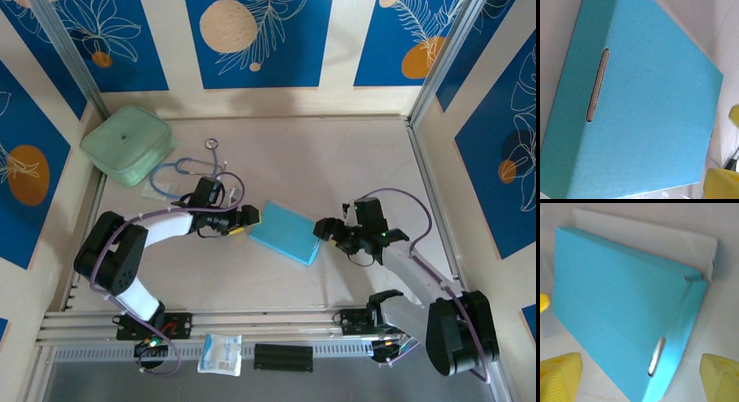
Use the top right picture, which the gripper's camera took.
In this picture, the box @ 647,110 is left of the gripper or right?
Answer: It's right for the box @ 647,110.
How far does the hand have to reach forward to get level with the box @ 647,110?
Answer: Still 6.1 centimeters.
